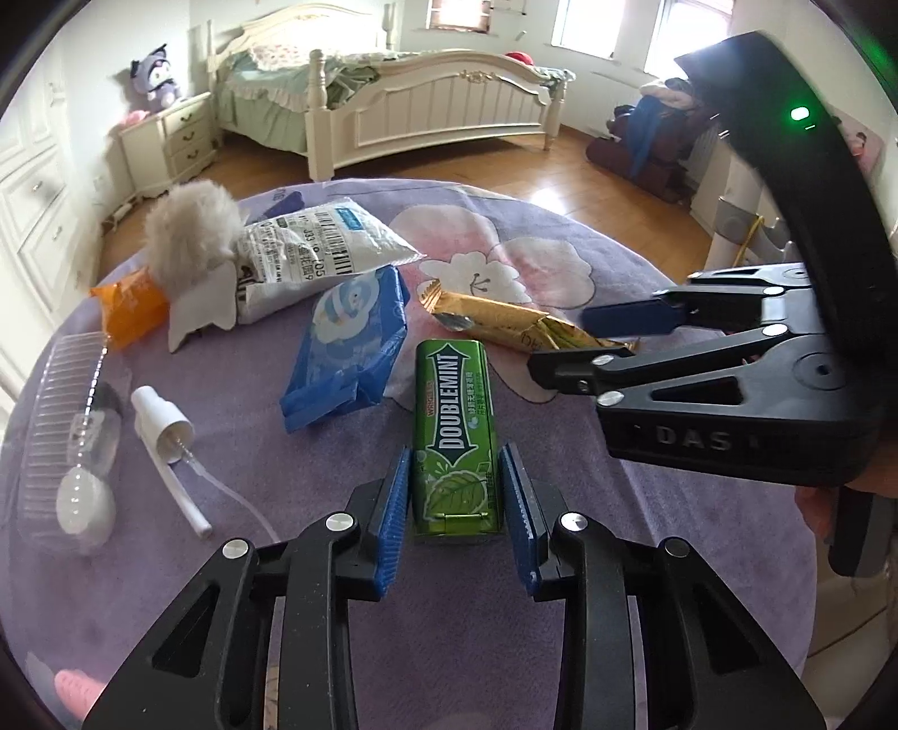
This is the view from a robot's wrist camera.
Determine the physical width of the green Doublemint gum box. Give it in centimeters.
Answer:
2.8 cm
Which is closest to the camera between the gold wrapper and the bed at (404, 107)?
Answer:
the gold wrapper
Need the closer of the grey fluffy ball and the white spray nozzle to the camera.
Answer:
the white spray nozzle
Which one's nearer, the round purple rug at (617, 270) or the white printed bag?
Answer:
the white printed bag
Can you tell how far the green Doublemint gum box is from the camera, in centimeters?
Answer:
11.5 cm
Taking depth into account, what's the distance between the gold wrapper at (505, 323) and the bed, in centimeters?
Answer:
156.8 cm
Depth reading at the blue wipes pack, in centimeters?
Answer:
13.8 cm
